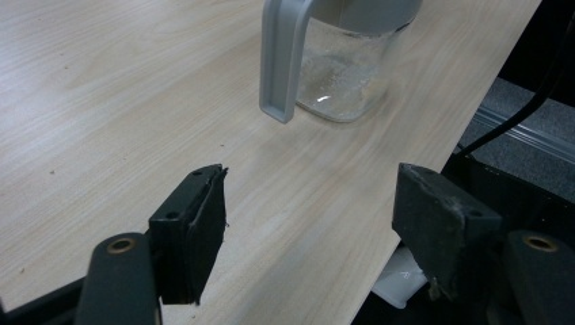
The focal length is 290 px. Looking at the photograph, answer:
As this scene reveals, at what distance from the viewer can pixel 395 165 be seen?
0.622ft

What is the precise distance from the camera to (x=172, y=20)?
27.6 cm

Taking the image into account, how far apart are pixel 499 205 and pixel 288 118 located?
1.058 feet

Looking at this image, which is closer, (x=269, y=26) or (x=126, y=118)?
(x=269, y=26)

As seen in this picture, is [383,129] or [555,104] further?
[555,104]

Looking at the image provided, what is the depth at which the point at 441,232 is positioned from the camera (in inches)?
2.86

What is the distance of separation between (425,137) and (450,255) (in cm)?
15.3

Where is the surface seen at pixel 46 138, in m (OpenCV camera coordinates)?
(-0.153, -0.015, 0.186)

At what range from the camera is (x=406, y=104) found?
0.222m

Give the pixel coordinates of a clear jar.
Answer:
(345, 75)

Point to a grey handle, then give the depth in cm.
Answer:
(281, 60), 15.0 cm

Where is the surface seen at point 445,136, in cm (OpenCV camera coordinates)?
(11.3, -1.8, 20.7)

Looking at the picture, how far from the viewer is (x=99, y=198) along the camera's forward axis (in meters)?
0.164

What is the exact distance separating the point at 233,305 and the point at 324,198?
75 millimetres

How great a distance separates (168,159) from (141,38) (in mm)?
141

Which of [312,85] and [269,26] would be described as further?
[312,85]

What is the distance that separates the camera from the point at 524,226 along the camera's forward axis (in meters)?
0.331

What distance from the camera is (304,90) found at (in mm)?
203

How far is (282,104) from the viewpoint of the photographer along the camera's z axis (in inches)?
6.68
